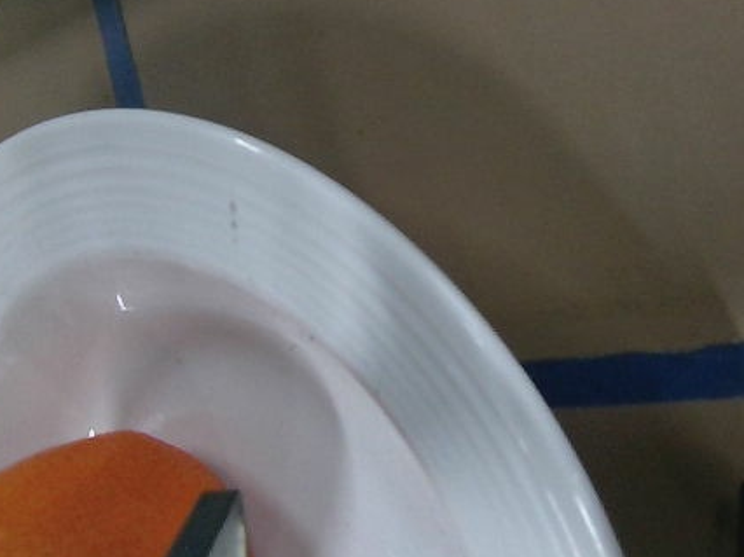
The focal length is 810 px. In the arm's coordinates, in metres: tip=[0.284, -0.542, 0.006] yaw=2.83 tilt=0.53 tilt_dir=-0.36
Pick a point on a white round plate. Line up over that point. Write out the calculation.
White round plate: at (145, 271)
Where the gripper would land: (486, 503)
Error right in the image ≈ -0.074 m
Error up in the image ≈ 0.044 m
Image right, in the arm's axes = (cos(yaw), sin(yaw)) = (cos(2.83), sin(2.83)) = (-0.952, 0.307)
Image up, in the arm's axes = (-sin(yaw), cos(yaw)) = (-0.307, -0.952)
Move = error right * image right + error up * image up = -0.074 * (-0.952, 0.307) + 0.044 * (-0.307, -0.952) = (0.057, -0.065) m
Target = tip + move = (0.284, -0.542) + (0.057, -0.065) = (0.341, -0.607) m
Distance to move = sqrt(0.057^2 + (-0.065)^2) = 0.086 m
Lined up before the move (within 0.02 m)? 0.086 >= 0.02, so no
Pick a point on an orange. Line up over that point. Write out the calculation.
Orange: at (79, 524)
Where the gripper would land: (486, 503)
Error right in the image ≈ -0.073 m
Error up in the image ≈ -0.005 m
Image right, in the arm's axes = (cos(yaw), sin(yaw)) = (cos(2.83), sin(2.83)) = (-0.952, 0.307)
Image up, in the arm's axes = (-sin(yaw), cos(yaw)) = (-0.307, -0.952)
Move = error right * image right + error up * image up = -0.073 * (-0.952, 0.307) + (-0.005) * (-0.307, -0.952) = (0.071, -0.018) m
Target = tip + move = (0.284, -0.542) + (0.071, -0.018) = (0.355, -0.560) m
Distance to move = sqrt(0.071^2 + (-0.018)^2) = 0.073 m
Lined up before the move (within 0.02 m)? 0.073 >= 0.02, so no
